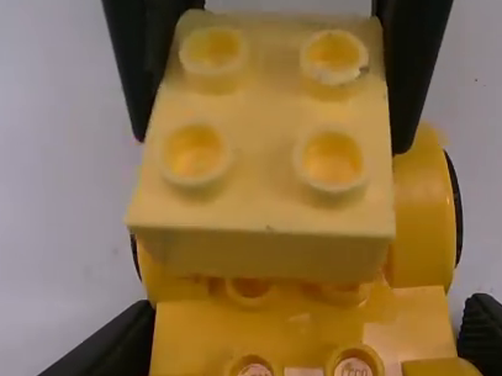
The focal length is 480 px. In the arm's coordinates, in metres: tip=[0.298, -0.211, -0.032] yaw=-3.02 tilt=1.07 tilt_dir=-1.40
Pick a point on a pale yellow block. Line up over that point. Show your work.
Pale yellow block: pixel (263, 158)
Going straight down, the gripper lands at: (312, 324)
Gap right in the image ≈ -0.003 m
Gap up in the image ≈ 0.009 m
Image right, in the arm's axes = (cos(yaw), sin(yaw)) = (cos(-3.02), sin(-3.02)) = (-0.993, -0.121)
Image up, in the arm's axes = (-sin(yaw), cos(yaw)) = (0.121, -0.993)
Move = gap right * image right + gap up * image up = -0.003 * (-0.993, -0.121) + 0.009 * (0.121, -0.993) = (0.004, -0.009) m
Target = tip + move = (0.298, -0.211) + (0.004, -0.009) = (0.302, -0.220) m
Distance to move = sqrt(0.004^2 + (-0.009)^2) = 0.010 m
Already lined up (within 0.02 m)? 0.010 < 0.02, so yes
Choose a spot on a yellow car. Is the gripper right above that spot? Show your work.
Yellow car: pixel (423, 218)
Going straight down, the gripper lands at: (312, 324)
Gap right in the image ≈ 0.021 m
Gap up in the image ≈ 0.012 m
Image right, in the arm's axes = (cos(yaw), sin(yaw)) = (cos(-3.02), sin(-3.02)) = (-0.993, -0.121)
Image up, in the arm's axes = (-sin(yaw), cos(yaw)) = (0.121, -0.993)
Move = gap right * image right + gap up * image up = 0.021 * (-0.993, -0.121) + 0.012 * (0.121, -0.993) = (-0.019, -0.014) m
Target = tip + move = (0.298, -0.211) + (-0.019, -0.014) = (0.279, -0.225) m
Distance to move = sqrt((-0.019)^2 + (-0.014)^2) = 0.024 m
Lined up (within 0.02 m)? 0.024 >= 0.02, so no
